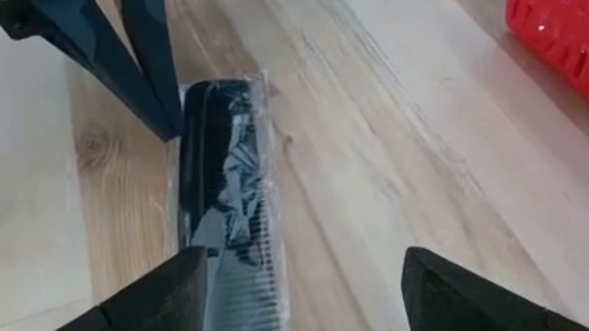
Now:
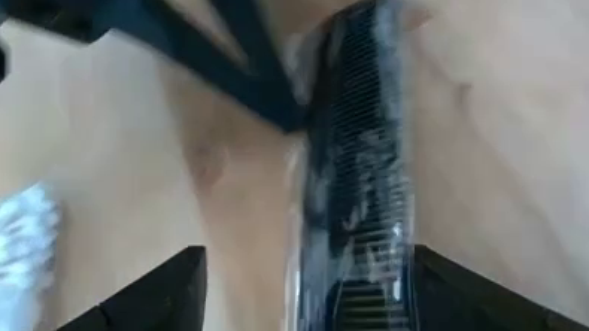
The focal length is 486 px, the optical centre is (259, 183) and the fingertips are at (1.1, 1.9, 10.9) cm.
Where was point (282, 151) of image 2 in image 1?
[161, 154]
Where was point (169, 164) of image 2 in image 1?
[59, 152]
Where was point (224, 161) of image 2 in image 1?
[110, 156]
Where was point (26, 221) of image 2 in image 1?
out of view
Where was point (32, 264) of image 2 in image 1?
out of view
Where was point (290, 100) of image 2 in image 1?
[175, 117]
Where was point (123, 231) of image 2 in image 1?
[0, 198]
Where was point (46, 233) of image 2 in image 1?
out of view
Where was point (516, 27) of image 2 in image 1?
[325, 109]
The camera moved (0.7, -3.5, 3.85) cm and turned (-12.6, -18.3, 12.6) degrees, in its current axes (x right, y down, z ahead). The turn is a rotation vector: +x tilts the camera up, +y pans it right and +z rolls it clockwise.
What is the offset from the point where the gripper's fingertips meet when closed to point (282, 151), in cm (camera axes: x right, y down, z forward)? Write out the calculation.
Same point in image 1: (161, 154)
Lens distortion: small
With the camera's turn undone = (161, 154) rotated by (12.6, 18.3, -12.6) degrees = (300, 50)
Disparity in y = 50 - 151 = -101 px
Pixels from centre = 50 - 183 = -133 px
Depth = (focal length × move down - pixels from centre × move ahead) / disparity = (486 × (-3.5) - (-133) × 3.85) / (-101) = (-1701 - (-512.05)) / (-101) = -1188.95 / (-101) = 11.8 cm
Right of the camera = (x - centre x) × depth / focal length = (282 - 259) × 11.8 / 486 = 0.6 cm
Down from the camera = (y - centre y) × depth / focal length = (151 - 183) × 11.8 / 486 = -0.8 cm
Offset = (right, down, depth) - fingertips = (0.6, -0.8, 11.8) - (1.1, 1.9, 10.9) = (-0.5, -2.7, 0.9) cm
Between the fingers? no
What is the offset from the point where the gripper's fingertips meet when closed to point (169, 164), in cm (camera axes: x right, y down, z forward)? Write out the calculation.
Same point in image 1: (59, 152)
Lens distortion: small
With the camera's turn undone = (59, 152) rotated by (12.6, 18.3, -12.6) degrees = (207, 75)
Disparity in y = 75 - 164 = -89 px
Pixels from centre = 75 - 183 = -108 px
Depth = (focal length × move down - pixels from centre × move ahead) / disparity = (486 × (-3.5) - (-108) × 3.85) / (-89) = (-1701 - (-415.8)) / (-89) = -1285.2 / (-89) = 14.4 cm
Right of the camera = (x - centre x) × depth / focal length = (169 - 259) × 14.4 / 486 = -2.7 cm
Down from the camera = (y - centre y) × depth / focal length = (164 - 183) × 14.4 / 486 = -0.6 cm
Offset = (right, down, depth) - fingertips = (-2.7, -0.6, 14.4) - (1.1, 1.9, 10.9) = (-3.8, -2.5, 3.5) cm
Between the fingers? no
